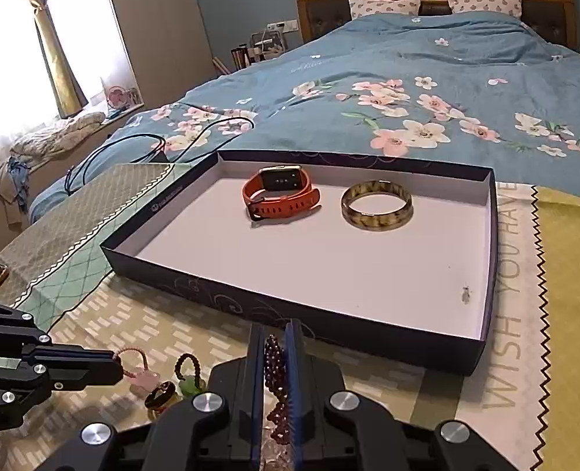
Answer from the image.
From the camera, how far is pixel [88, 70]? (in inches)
85.9 inches
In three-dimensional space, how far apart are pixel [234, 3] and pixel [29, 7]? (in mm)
1580 millimetres
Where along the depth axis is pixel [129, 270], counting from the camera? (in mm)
279 millimetres
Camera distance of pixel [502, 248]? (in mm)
238 millimetres
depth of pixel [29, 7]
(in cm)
161.9 centimetres
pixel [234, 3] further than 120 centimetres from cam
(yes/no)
Yes
